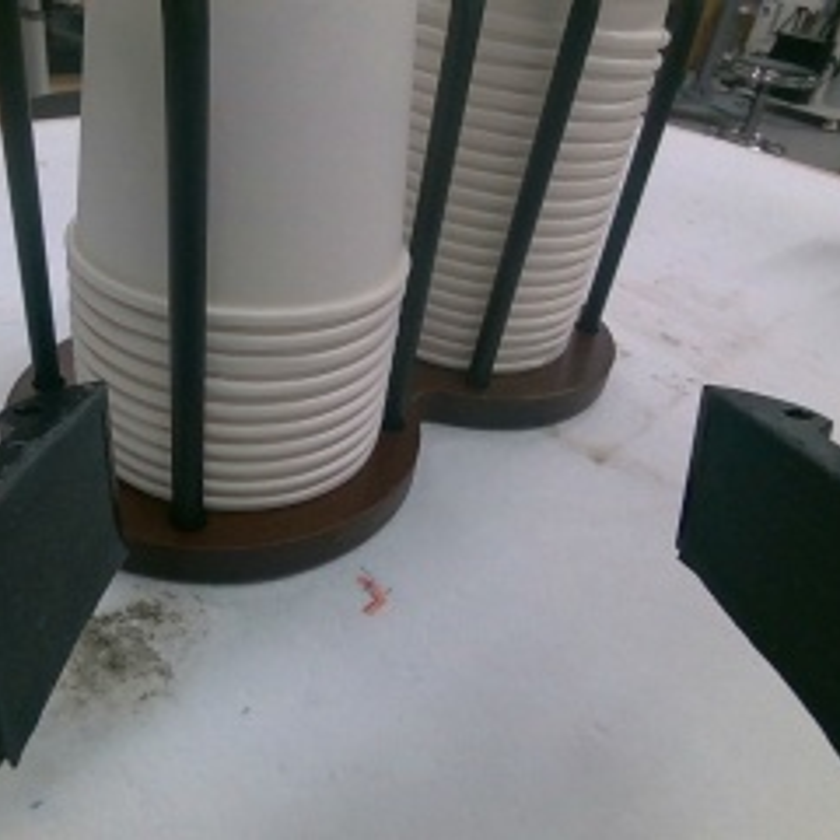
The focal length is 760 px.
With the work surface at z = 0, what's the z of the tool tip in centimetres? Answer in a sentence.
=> To bring its tips level with the work surface, the hand must descend 5.8 centimetres.
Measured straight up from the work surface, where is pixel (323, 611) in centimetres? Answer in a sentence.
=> Pixel (323, 611) is 0.0 centimetres above the work surface.
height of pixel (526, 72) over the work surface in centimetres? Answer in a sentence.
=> Relative to the work surface, the height of pixel (526, 72) is 9.8 centimetres.
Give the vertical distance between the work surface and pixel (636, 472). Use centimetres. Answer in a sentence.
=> Relative to the work surface, the height of pixel (636, 472) is 0.0 centimetres.
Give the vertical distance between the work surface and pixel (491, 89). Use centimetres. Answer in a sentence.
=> Pixel (491, 89) is 9.2 centimetres above the work surface.
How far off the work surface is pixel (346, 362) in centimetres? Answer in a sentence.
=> Pixel (346, 362) is 4.6 centimetres above the work surface.
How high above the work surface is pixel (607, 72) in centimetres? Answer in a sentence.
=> Relative to the work surface, the height of pixel (607, 72) is 10.0 centimetres.
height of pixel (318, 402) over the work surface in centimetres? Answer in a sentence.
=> Relative to the work surface, the height of pixel (318, 402) is 3.9 centimetres.
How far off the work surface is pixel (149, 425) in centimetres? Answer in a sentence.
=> Relative to the work surface, the height of pixel (149, 425) is 3.1 centimetres.
